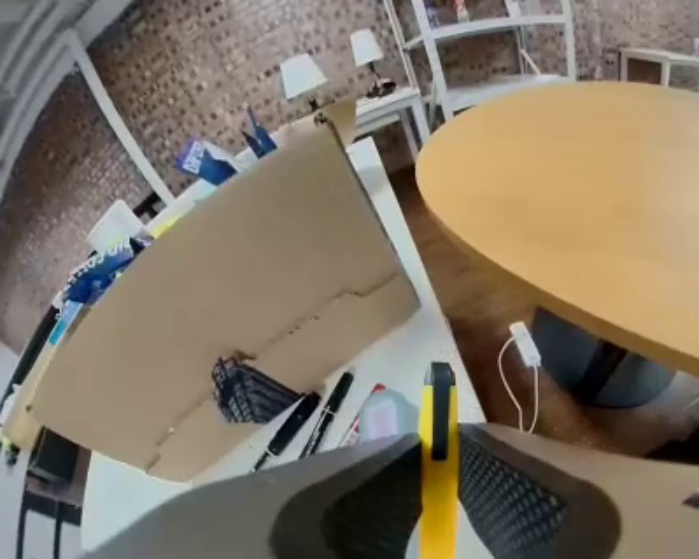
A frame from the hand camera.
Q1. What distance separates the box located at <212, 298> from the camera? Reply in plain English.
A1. The scene depth at the box located at <212, 298> is 5.0 inches.

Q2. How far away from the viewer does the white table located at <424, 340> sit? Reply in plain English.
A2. Measured from the camera, the white table located at <424, 340> is 6.6 inches away.

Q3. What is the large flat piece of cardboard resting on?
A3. A white table

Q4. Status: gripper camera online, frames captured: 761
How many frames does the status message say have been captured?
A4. The status message says 761 frames have been captured.

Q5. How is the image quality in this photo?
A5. The picture is somewhat soft and has strong wide-angle distortion.

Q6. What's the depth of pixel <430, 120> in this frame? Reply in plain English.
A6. Along the camera's viewing axis, pixel <430, 120> is 68.3 inches out.

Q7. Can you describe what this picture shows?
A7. A gripper holding a yellow and black object is above a white table with a large piece of cardboard, pens and other items, with a round wooden table, lamps and a brick-patterned wall beyond.

